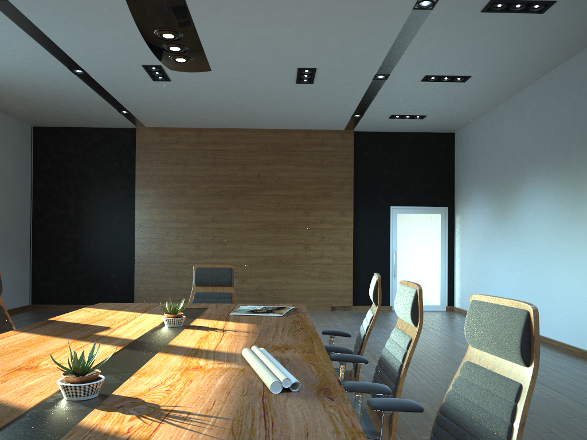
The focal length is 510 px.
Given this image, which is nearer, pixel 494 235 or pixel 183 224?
pixel 494 235

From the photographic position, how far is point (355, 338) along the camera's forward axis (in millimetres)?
7275

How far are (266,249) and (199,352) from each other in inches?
313

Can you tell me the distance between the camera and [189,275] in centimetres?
1028

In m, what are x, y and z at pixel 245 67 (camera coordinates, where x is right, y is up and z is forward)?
(-0.64, 2.37, 6.83)

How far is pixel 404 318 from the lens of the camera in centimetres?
259

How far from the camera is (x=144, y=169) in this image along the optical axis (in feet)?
33.7

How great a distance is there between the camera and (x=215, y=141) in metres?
10.3

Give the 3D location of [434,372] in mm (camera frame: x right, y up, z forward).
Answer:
(1474, -1348, 5296)

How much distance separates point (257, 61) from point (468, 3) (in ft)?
8.90

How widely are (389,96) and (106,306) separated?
5.74m

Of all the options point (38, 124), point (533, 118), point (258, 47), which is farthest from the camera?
point (38, 124)

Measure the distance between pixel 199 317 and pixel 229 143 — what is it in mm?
7234

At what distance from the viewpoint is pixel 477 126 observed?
9.38 meters

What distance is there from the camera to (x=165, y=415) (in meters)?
1.50

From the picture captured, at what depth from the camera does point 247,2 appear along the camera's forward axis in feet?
16.5

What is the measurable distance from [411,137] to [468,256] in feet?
8.96

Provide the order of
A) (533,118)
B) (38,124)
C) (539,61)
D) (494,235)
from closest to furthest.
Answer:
(539,61) → (533,118) → (494,235) → (38,124)

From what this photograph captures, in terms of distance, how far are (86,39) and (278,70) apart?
2436mm

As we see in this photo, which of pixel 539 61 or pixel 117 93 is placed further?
pixel 117 93

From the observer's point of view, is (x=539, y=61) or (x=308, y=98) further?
(x=308, y=98)

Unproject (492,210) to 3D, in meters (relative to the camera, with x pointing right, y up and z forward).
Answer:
(3.41, 0.56, 8.70)

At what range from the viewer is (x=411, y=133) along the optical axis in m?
10.6
